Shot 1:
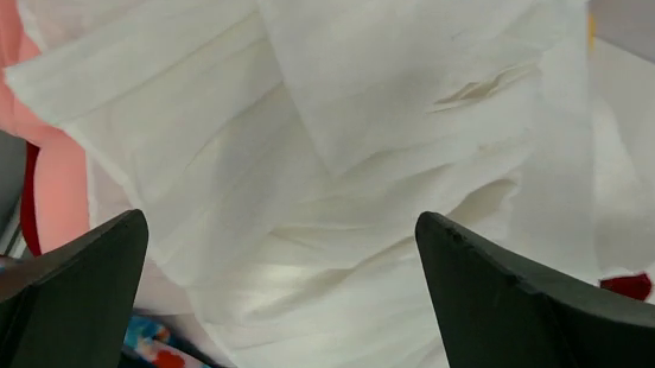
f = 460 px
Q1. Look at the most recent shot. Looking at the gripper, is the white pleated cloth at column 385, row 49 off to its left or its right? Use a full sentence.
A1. To grasp the white pleated cloth at column 385, row 49, the jaws have to slide right.

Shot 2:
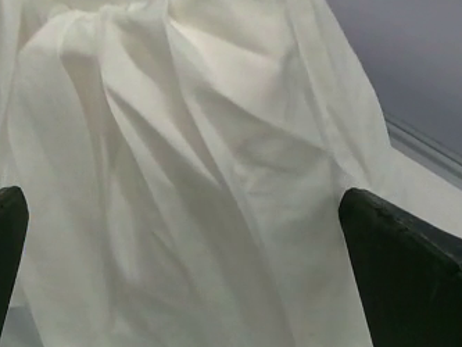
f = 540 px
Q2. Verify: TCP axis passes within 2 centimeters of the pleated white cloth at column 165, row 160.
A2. yes

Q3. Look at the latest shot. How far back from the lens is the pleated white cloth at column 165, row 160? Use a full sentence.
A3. Measured from the camera, the pleated white cloth at column 165, row 160 is 15.3 centimeters away.

